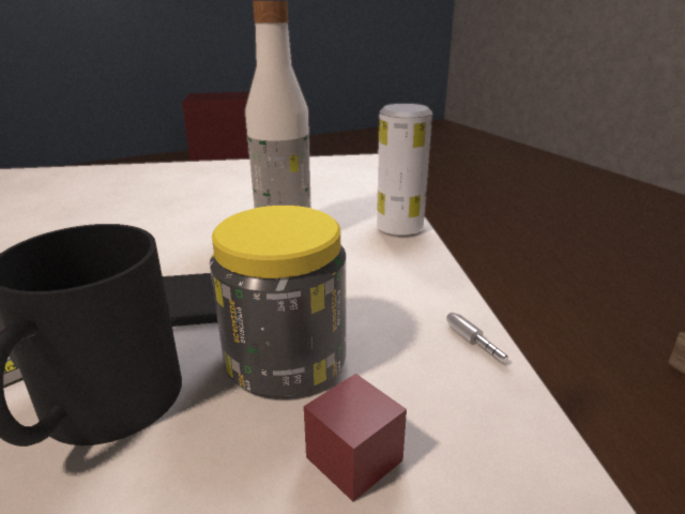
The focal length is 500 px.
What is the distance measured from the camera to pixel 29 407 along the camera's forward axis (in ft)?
1.065

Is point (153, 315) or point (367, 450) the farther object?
point (153, 315)

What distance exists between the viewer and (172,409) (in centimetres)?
32.2

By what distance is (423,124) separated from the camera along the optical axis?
0.497m

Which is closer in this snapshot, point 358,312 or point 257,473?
point 257,473

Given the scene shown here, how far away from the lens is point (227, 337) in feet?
1.051

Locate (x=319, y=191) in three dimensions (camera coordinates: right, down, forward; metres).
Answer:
(-0.031, -0.089, 0.684)

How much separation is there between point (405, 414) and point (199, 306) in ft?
0.701

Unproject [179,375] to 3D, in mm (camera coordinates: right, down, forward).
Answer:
(-109, 79, 336)

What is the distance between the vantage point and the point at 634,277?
204.2 cm

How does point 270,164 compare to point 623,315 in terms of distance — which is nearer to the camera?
point 270,164

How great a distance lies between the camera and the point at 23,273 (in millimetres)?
304

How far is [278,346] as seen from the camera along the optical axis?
0.307 m

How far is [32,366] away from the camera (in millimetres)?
273

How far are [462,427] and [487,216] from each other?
7.944ft

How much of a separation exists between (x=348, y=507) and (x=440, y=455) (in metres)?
0.062

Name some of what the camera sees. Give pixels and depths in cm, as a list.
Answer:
- bottle (276, 116): 46.0 cm
- mug (87, 334): 26.5 cm
- can (402, 168): 51.3 cm
- block (354, 435): 25.2 cm

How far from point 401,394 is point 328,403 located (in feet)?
0.257
